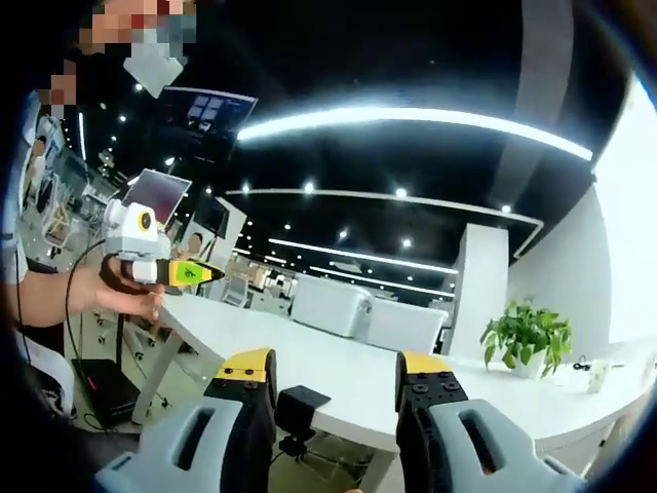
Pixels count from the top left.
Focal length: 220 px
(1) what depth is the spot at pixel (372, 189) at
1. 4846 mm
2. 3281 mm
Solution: 2.
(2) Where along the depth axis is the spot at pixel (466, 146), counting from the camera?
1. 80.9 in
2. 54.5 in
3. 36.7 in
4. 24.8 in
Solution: 1.
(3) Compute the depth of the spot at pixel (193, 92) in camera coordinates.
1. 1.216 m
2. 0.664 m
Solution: 2.
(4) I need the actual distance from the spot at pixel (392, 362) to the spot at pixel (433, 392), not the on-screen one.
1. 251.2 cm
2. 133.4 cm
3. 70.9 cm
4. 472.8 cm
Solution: 3.
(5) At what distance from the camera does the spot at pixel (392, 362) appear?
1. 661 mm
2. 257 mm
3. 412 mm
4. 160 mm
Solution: 1.
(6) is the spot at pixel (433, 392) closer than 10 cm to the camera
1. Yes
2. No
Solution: 1.
